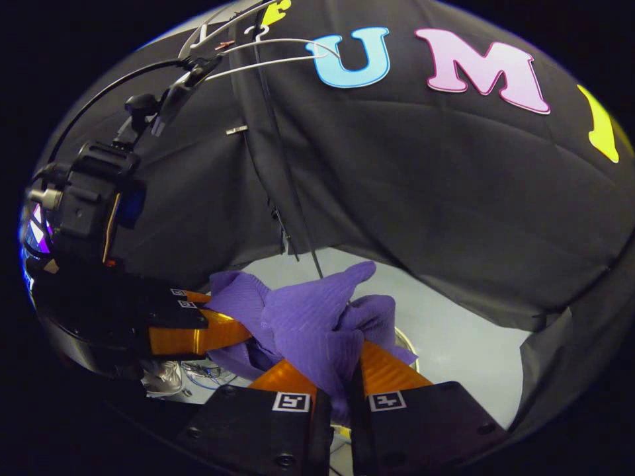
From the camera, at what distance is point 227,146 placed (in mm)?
854

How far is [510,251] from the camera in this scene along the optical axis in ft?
1.592

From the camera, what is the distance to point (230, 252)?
4.176 feet

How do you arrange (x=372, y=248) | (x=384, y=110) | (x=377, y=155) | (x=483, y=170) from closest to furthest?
1. (x=483, y=170)
2. (x=384, y=110)
3. (x=377, y=155)
4. (x=372, y=248)

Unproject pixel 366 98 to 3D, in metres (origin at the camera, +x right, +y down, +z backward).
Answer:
(0.137, -0.483, -0.496)

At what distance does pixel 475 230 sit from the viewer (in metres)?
0.547

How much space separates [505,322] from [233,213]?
5.230 ft

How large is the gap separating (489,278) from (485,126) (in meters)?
0.638

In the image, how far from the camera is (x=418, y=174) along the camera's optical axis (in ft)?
1.877

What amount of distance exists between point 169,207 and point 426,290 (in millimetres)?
1466

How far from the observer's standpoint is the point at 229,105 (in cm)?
73.6

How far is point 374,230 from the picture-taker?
87.0 cm

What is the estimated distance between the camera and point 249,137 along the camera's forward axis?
854mm

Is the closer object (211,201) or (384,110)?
(384,110)

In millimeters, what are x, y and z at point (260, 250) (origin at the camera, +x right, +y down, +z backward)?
(-358, 85, -1284)

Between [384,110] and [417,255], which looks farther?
[417,255]

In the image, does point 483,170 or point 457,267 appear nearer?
point 483,170

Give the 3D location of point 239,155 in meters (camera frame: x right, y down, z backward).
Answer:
(-0.383, -0.454, -0.902)

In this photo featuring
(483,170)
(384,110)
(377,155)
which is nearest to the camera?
(483,170)

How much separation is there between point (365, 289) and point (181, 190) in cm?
112.2

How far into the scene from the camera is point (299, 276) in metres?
1.130

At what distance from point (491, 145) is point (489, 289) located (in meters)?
0.653

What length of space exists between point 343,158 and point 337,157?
1.18 inches
